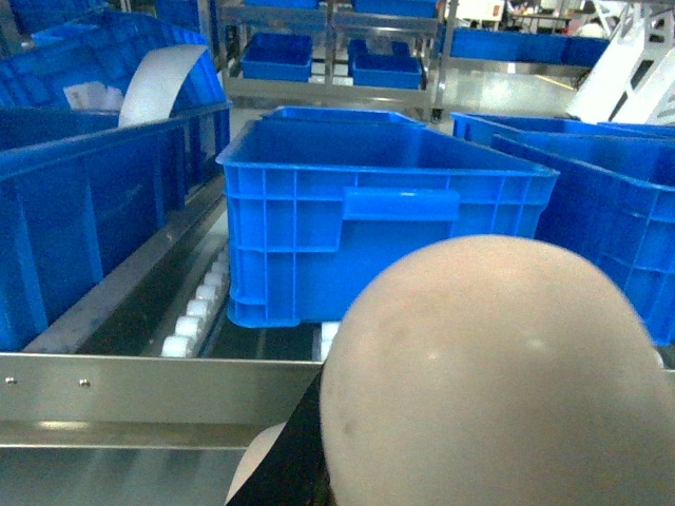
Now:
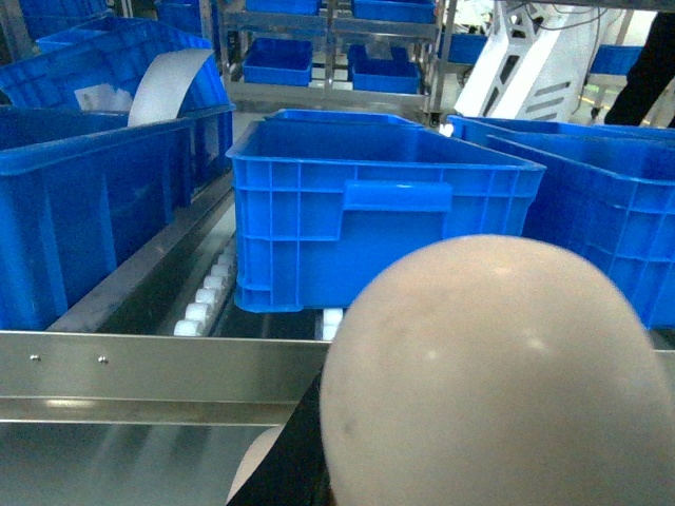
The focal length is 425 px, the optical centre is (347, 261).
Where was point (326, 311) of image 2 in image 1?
[324, 325]
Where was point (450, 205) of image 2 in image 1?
[457, 213]
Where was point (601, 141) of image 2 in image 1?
[610, 141]
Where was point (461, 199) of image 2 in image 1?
[469, 208]
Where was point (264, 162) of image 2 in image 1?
[256, 169]
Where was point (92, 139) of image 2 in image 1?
[73, 143]
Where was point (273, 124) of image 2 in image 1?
[270, 124]
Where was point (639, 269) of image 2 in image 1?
[659, 281]
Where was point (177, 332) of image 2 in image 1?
[166, 349]
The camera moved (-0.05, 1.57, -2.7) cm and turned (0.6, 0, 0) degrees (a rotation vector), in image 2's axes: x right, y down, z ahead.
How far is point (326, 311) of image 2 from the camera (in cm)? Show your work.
In image 1: (324, 325)
Lens distortion: small
Corrected for the turn = (324, 325) rotated by (-0.6, 0, 0) degrees = (324, 330)
Disparity in y = 330 - 311 = 19 px
Pixels from centre = 330 - 261 = 69 px
Depth = (focal length * move down - pixels from centre * move ahead) / disparity = (425 * 1.57 - 69 * (-2.7)) / 19 = (667.25 - (-186.3)) / 19 = 853.55 / 19 = 44.9 cm
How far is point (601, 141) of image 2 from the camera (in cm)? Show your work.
In image 1: (610, 141)
Lens distortion: small
Corrected for the turn = (610, 141) rotated by (-0.6, 0, 0) degrees = (609, 146)
Disparity in x = 609 - 601 = 8 px, too small to triangulate
Depth: about 80.3 cm
